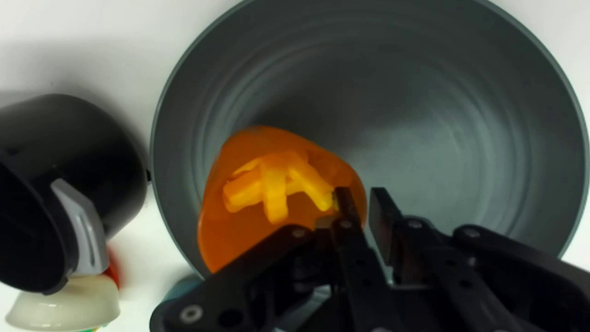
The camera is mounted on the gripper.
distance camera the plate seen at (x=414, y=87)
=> The camera is 19.6 centimetres from the plate seen at (x=414, y=87).
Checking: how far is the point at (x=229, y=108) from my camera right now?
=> I'd estimate 21.5 centimetres.
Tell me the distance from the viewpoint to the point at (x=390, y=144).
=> Around 21.6 centimetres.
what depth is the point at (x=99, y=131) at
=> Looks like 21.9 centimetres.
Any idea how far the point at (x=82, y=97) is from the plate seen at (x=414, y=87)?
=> It's about 22.4 centimetres.
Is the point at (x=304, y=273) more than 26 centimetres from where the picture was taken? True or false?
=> False.
